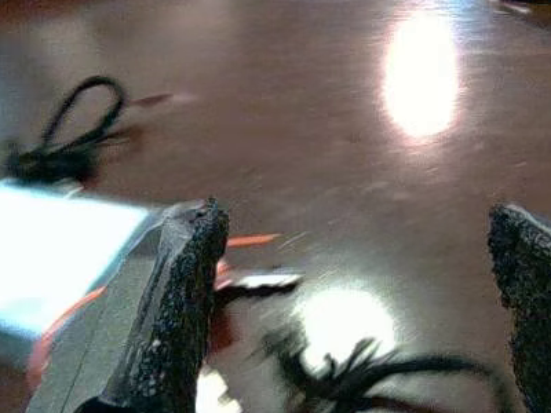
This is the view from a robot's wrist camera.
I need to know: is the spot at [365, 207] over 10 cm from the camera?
Yep.
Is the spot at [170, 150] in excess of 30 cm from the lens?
Nope.
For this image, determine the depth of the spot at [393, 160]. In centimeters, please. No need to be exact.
23 cm.
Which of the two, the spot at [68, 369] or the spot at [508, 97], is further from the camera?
The spot at [508, 97].
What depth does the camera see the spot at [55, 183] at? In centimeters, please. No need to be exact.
25 cm.
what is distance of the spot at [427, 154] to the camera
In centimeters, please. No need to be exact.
23 cm.
